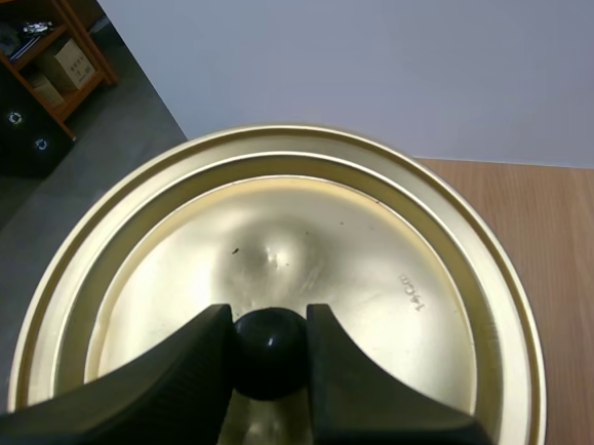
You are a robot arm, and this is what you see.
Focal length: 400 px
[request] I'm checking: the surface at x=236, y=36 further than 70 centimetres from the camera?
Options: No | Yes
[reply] No
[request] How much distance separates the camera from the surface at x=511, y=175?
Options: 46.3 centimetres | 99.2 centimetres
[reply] 46.3 centimetres
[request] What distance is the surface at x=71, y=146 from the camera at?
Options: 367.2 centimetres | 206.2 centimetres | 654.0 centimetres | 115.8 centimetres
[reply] 206.2 centimetres
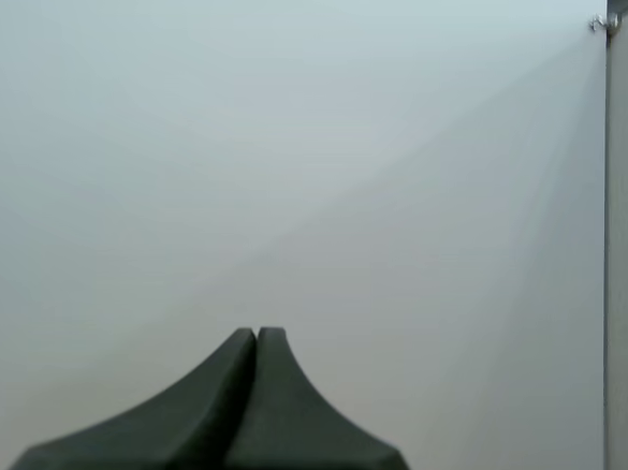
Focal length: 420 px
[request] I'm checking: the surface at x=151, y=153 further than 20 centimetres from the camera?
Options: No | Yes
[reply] Yes
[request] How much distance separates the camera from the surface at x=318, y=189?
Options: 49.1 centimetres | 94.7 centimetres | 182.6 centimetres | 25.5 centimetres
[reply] 49.1 centimetres
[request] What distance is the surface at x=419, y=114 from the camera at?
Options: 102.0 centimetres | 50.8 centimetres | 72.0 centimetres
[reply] 50.8 centimetres
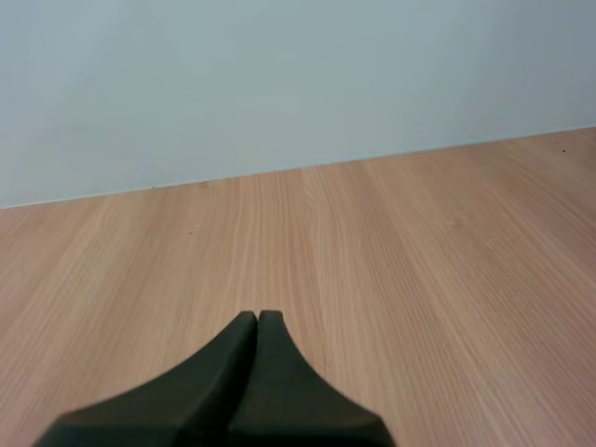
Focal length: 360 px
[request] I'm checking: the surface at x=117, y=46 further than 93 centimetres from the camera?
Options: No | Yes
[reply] No
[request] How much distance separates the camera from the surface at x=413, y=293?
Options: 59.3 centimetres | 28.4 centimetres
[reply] 28.4 centimetres
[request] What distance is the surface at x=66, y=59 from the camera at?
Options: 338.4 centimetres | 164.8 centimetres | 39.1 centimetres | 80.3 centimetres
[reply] 39.1 centimetres
